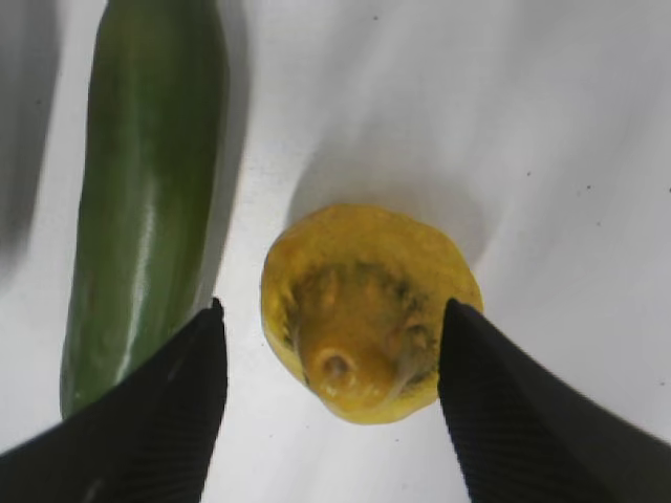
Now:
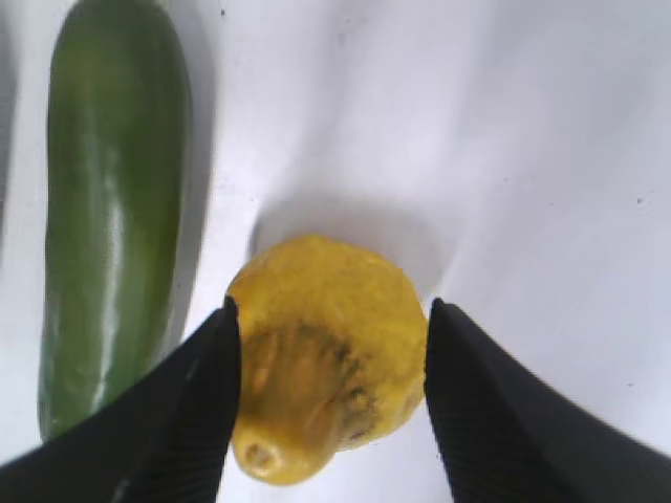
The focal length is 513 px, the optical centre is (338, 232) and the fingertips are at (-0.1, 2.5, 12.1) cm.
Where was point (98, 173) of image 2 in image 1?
[136, 136]
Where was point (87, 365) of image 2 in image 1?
[114, 335]
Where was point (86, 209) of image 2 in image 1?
[123, 173]
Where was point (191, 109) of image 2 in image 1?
[228, 83]
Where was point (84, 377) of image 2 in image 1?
[110, 348]
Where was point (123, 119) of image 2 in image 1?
[163, 84]
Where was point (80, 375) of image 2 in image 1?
[106, 346]
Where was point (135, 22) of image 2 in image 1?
out of view
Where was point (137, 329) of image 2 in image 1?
[167, 296]
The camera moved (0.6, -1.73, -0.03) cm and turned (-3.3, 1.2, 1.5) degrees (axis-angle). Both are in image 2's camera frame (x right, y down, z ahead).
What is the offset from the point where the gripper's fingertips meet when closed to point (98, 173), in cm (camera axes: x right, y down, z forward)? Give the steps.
Same point in image 1: (136, 136)
Lens distortion: small
Without the rotation = (136, 136) rotated by (3.3, -1.2, -1.5) degrees = (118, 110)
Disparity in y = 110 - 173 = -63 px
Pixels from centre = 110 - 232 = -122 px
Depth = (focal length * move down - pixels from centre * move ahead) / disparity = (513 * (-1.73) - (-122) * (-0.03)) / (-63) = (-887.49 - 3.66) / (-63) = -891.15 / (-63) = 14.1 cm
Right of the camera = (x - centre x) * depth / focal length = (98 - 338) * 14.1 / 513 = -6.6 cm
Down from the camera = (y - centre y) * depth / focal length = (173 - 232) * 14.1 / 513 = -1.6 cm
From the fingertips = (right, down, depth) - fingertips = (-6.6, -1.6, 14.1) - (-0.1, 2.5, 12.1) = (-6.5, -4.1, 2.0) cm
Is that point where the fingertips would close? no
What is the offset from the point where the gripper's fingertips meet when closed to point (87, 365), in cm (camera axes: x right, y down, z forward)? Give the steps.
Same point in image 1: (114, 335)
Lens distortion: small
Without the rotation = (114, 335) rotated by (3.3, -1.2, -1.5) degrees = (106, 311)
Disparity in y = 311 - 365 = -54 px
Pixels from centre = 311 - 232 = 79 px
Depth = (focal length * move down - pixels from centre * move ahead) / disparity = (513 * (-1.73) - 79 * (-0.03)) / (-54) = (-887.49 - (-2.37)) / (-54) = -885.12 / (-54) = 16.4 cm
Right of the camera = (x - centre x) * depth / focal length = (87 - 338) * 16.4 / 513 = -8.0 cm
Down from the camera = (y - centre y) * depth / focal length = (365 - 232) * 16.4 / 513 = 4.3 cm
From the fingertips = (right, down, depth) - fingertips = (-8.0, 4.3, 16.4) - (-0.1, 2.5, 12.1) = (-7.9, 1.8, 4.3) cm
Is that point where the fingertips would close? no
